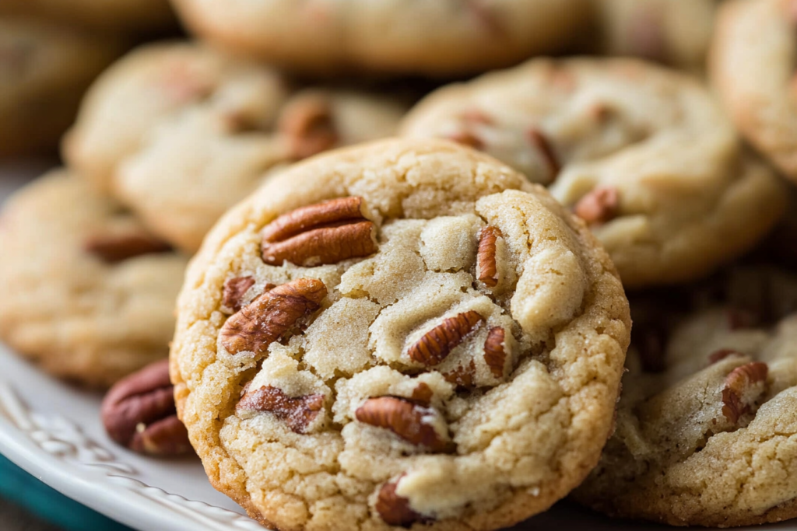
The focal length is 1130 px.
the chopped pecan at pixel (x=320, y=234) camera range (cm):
19
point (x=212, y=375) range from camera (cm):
18
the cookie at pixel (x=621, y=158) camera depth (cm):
22
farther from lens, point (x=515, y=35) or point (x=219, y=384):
point (x=515, y=35)
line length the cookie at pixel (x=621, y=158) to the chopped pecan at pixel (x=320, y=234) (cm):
7
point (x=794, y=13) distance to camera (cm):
23
